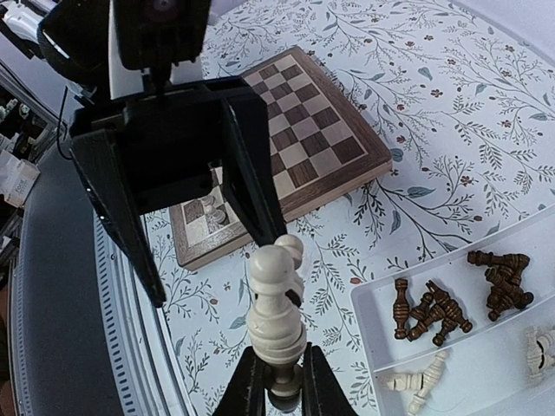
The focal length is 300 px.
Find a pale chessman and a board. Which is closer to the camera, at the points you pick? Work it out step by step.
Pale chessman: at (276, 328), depth ≈ 7.3 cm
Board: at (326, 151), depth ≈ 34.3 cm
Comparison: 7.3 < 34.3
Closer to the camera: pale chessman
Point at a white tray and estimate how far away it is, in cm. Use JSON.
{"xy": [486, 372], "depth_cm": 20.0}
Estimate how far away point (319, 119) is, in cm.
36.8
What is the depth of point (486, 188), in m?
0.277
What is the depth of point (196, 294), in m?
0.350
